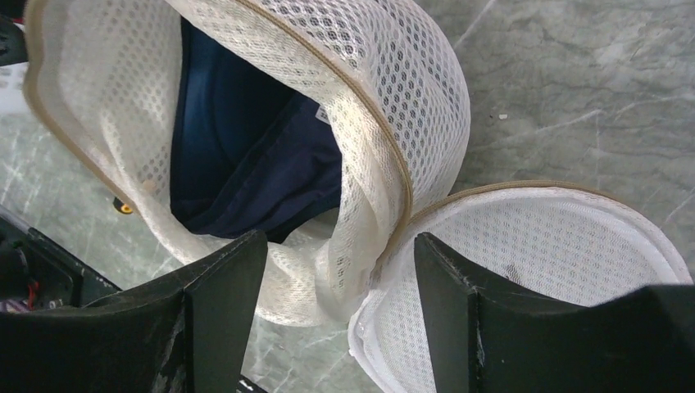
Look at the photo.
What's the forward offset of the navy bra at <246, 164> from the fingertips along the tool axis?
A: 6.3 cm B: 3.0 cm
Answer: A
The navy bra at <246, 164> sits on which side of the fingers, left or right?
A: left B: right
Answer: A
